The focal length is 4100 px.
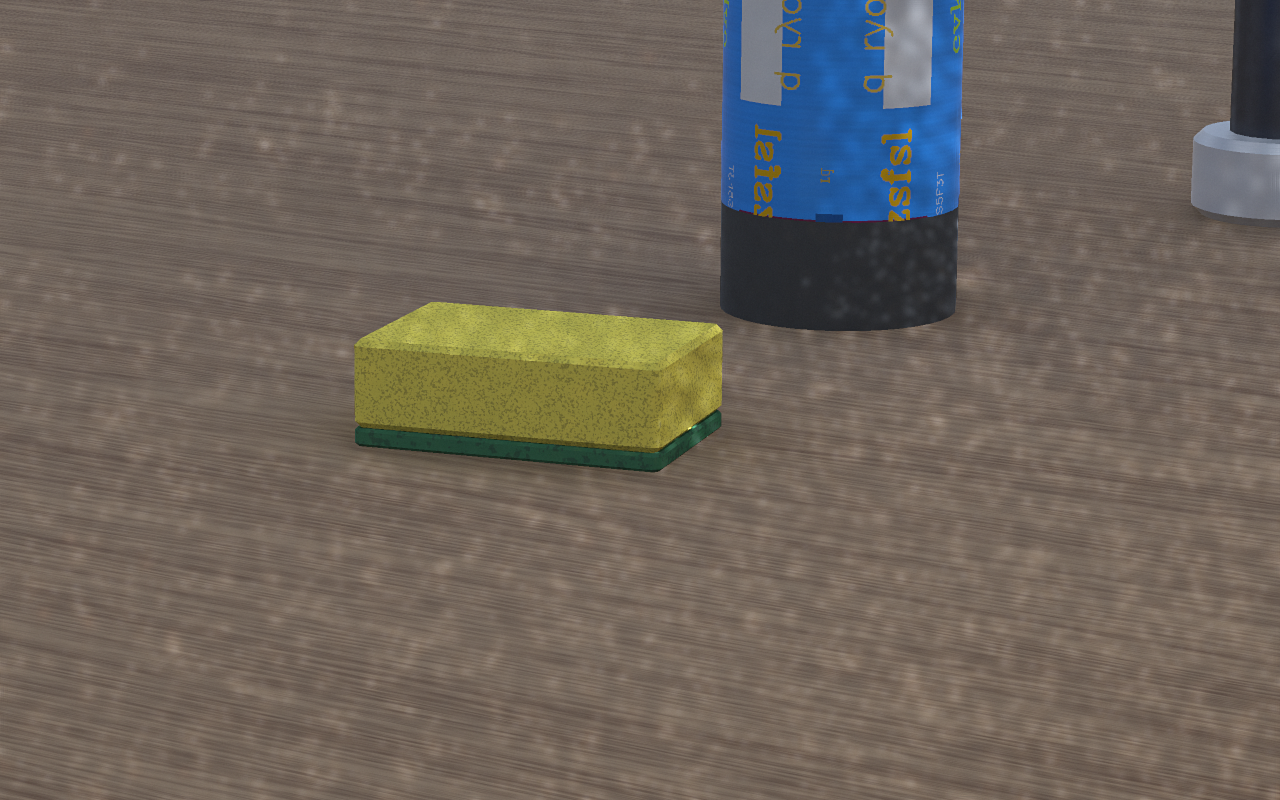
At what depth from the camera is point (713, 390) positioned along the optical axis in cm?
132.4

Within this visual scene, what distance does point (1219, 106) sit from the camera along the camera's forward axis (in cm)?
200.8

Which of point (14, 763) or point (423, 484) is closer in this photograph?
point (14, 763)

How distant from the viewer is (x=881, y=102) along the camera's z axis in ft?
4.819

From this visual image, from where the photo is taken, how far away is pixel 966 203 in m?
1.742

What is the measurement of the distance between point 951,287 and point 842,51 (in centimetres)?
10.5

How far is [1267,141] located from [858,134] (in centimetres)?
28.6

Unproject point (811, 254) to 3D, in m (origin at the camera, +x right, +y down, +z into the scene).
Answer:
(0.062, -0.053, 1.482)

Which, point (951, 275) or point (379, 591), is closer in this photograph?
point (379, 591)

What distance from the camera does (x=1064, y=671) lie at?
1.073 m

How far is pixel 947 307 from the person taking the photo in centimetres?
151.0

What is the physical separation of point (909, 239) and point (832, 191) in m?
0.035

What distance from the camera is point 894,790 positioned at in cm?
97.6

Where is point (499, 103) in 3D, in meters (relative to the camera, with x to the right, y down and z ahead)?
(-0.068, -0.145, 1.998)

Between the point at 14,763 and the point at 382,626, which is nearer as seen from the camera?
the point at 14,763

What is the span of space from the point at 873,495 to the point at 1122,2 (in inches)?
46.53

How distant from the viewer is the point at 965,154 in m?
1.864
